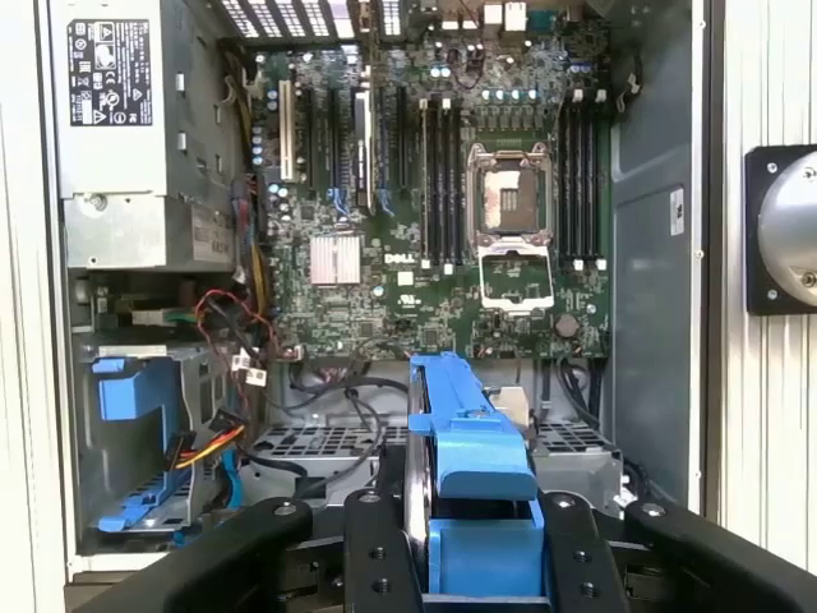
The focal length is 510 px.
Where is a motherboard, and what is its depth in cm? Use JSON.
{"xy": [432, 166], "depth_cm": 46.2}
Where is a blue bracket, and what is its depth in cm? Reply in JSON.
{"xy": [137, 388], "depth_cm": 33.4}
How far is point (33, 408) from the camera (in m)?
0.503
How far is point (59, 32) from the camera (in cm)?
31.0
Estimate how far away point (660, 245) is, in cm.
37.0
